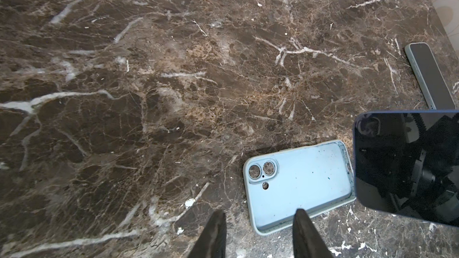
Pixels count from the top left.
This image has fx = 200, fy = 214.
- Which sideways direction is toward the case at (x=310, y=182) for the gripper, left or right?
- right
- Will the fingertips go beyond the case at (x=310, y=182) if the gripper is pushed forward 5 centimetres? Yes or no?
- no
